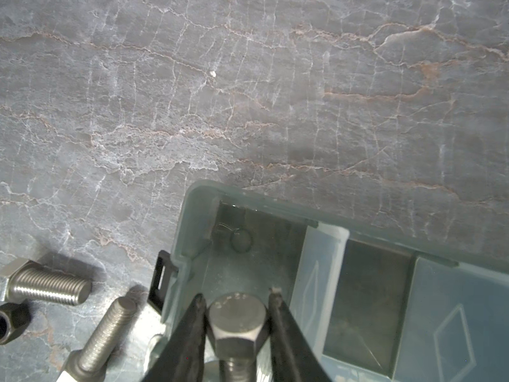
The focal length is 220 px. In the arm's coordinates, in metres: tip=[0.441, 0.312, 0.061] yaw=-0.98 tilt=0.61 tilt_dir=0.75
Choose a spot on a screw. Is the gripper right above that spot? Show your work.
Screw: pixel (238, 325)
Going straight down, the gripper lands at: (234, 308)
Error right in the image ≈ 0.004 m
Error up in the image ≈ 0.002 m
Image right, in the arm's axes = (cos(yaw), sin(yaw)) = (cos(-0.98), sin(-0.98)) = (0.557, -0.830)
Image up, in the arm's axes = (-sin(yaw), cos(yaw)) = (0.830, 0.557)
Move = error right * image right + error up * image up = 0.004 * (0.557, -0.830) + 0.002 * (0.830, 0.557) = (0.004, -0.002) m
New position = tip + move = (0.441, 0.312) + (0.004, -0.002) = (0.445, 0.310) m
Distance to move = sqrt(0.004^2 + (-0.002)^2) = 0.004 m
Lined up (within 0.02 m)? 0.004 < 0.02, so yes
